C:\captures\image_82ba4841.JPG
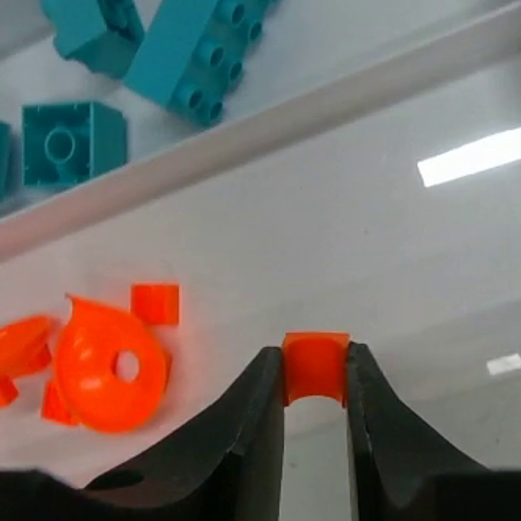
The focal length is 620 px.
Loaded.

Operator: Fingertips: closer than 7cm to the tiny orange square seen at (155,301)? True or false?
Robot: false
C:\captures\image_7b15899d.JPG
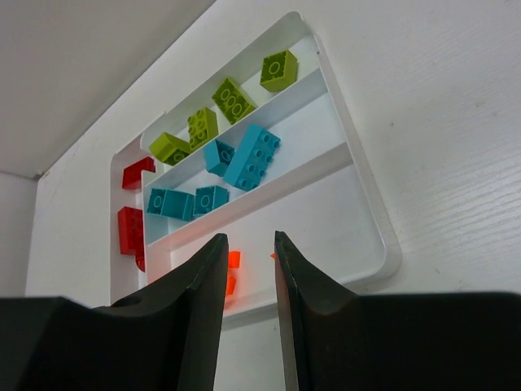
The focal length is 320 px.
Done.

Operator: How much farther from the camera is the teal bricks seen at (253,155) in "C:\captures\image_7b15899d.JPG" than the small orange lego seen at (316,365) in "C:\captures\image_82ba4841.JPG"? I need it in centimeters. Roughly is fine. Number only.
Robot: 17
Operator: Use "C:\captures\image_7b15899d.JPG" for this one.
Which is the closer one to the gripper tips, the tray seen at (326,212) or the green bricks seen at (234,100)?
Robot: tray
